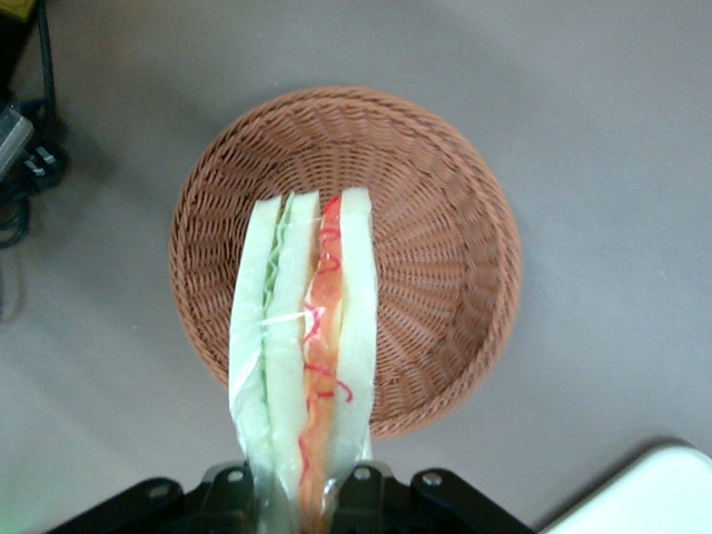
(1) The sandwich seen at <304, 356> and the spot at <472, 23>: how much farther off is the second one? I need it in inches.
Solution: 8.2
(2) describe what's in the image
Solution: A black gripper is holding a clear-wrapped sandwich over a round brown wicker basket on a grey surface, with a black cable at the left and a white object at the lower right.
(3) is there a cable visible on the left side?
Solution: Yes, there's a black cable at the left edge.
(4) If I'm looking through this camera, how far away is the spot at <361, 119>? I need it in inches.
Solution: 13.2
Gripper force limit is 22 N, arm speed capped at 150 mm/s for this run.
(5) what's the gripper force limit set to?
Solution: 22 N
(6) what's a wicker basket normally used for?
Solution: holding or carrying things
